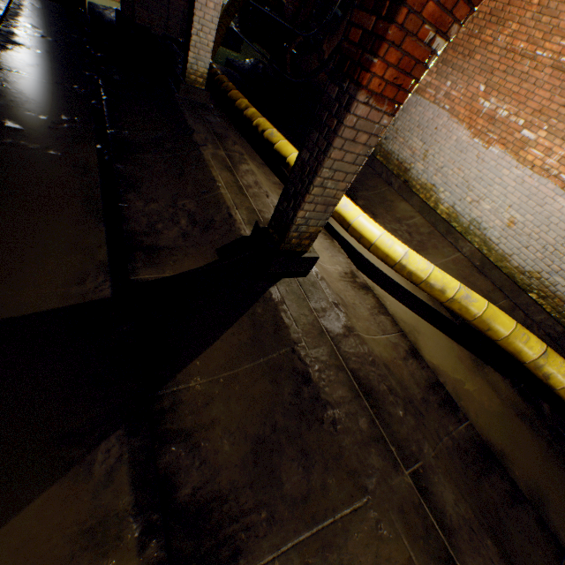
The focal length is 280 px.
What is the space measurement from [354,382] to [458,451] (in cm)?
145

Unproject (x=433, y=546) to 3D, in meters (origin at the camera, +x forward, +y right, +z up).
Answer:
(1.95, 1.04, -1.82)

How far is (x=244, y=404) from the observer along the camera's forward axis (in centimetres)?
238

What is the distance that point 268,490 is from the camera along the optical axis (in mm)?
2039

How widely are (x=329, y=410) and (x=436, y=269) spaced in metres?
3.16

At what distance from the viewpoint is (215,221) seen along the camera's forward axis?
3.68 meters

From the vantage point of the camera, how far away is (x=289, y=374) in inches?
99.3

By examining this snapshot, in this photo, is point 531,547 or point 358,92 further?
point 531,547

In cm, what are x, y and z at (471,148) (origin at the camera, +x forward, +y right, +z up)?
(594, 398, 281)

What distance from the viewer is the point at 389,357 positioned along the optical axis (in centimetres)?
345

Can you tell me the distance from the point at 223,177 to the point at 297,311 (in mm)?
2521

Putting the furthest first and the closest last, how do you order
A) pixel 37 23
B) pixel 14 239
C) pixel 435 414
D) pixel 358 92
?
pixel 37 23, pixel 435 414, pixel 14 239, pixel 358 92

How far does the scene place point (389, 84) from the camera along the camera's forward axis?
213cm

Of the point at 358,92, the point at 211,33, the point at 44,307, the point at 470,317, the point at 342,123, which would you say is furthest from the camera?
the point at 211,33

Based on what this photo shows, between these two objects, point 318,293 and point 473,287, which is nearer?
point 318,293

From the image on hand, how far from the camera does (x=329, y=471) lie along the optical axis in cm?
211

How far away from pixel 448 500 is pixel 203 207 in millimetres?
3977

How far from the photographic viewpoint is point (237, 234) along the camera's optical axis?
351 centimetres

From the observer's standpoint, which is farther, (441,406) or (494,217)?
(494,217)

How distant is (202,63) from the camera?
18.7ft

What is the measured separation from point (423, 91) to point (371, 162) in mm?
1910

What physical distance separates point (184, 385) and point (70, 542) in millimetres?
1058

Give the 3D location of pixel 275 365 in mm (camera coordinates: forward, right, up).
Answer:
(2578, -60, -761)
